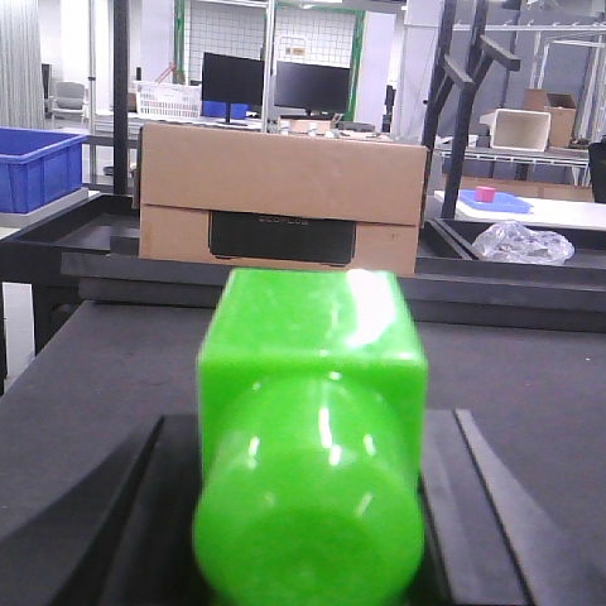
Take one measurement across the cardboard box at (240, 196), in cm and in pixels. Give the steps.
Real size ≈ 44.3 cm
Endpoints: (140, 189), (420, 211)
Size in the image = √((420 - 140)² + (211 - 189)²) = 281 px
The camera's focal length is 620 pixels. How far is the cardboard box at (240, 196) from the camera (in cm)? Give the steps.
Distance = focal length × real size / size in the image = 620 × 44.3 / 281 = 97.7 cm
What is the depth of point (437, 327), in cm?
103.0
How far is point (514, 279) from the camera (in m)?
1.30
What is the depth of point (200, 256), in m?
1.02
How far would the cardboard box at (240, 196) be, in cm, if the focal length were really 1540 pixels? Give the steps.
Distance = focal length × real size / size in the image = 1540 × 44.3 / 281 = 242.8 cm
